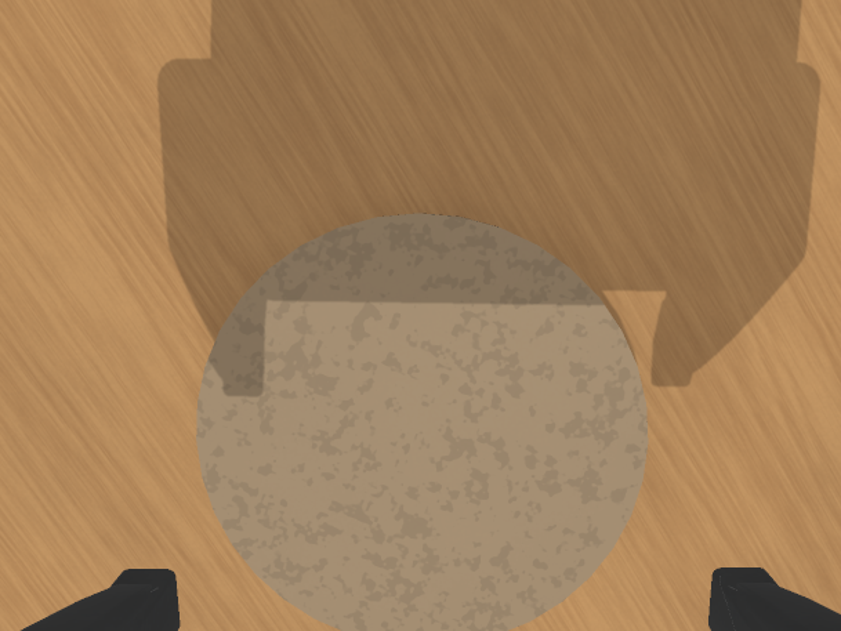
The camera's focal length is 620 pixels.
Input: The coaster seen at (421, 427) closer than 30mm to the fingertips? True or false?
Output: False.
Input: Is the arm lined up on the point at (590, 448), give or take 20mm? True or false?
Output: False.
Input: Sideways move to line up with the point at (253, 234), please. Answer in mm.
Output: Left by 40mm.
